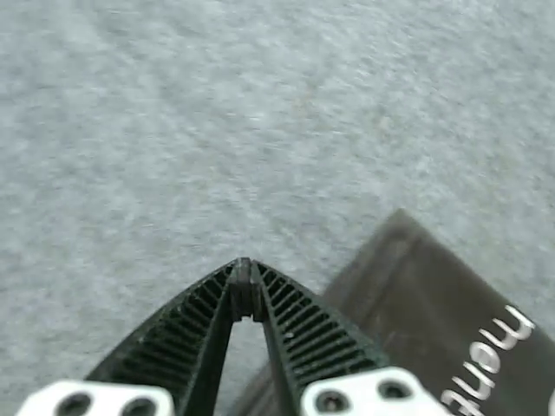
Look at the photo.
Q: 40 centimeters: is point (75, 78) farther than that from the camera?
A: No.
Q: Estimate the distance from the camera to point (340, 27).
A: Approximately 22.0 centimeters.
Q: Which of point (51, 335) or point (545, 130) is the shorter distance from the camera?
A: Point (51, 335).
Q: What depth does the camera see point (186, 96) at?
A: Approximately 20.6 centimeters.
